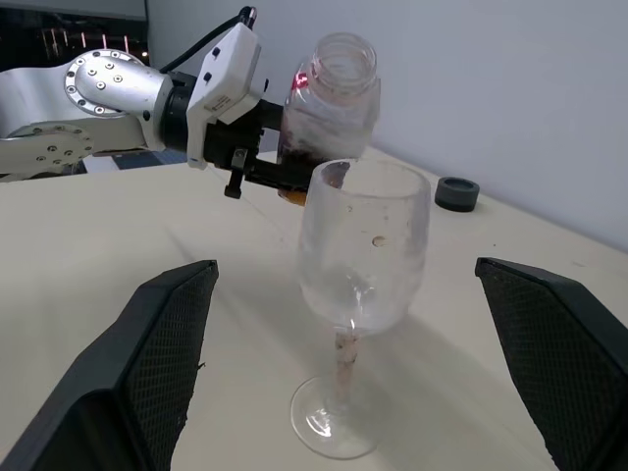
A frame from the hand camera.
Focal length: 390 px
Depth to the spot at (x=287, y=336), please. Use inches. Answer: 13.3 inches
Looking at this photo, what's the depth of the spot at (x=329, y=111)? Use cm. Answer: 25.0 centimetres
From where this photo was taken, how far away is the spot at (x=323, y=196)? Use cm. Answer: 19.0 centimetres
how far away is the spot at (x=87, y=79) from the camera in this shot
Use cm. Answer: 26.9 centimetres
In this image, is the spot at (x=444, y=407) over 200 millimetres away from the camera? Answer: Yes
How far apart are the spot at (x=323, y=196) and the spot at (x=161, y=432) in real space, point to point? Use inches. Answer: 5.4 inches
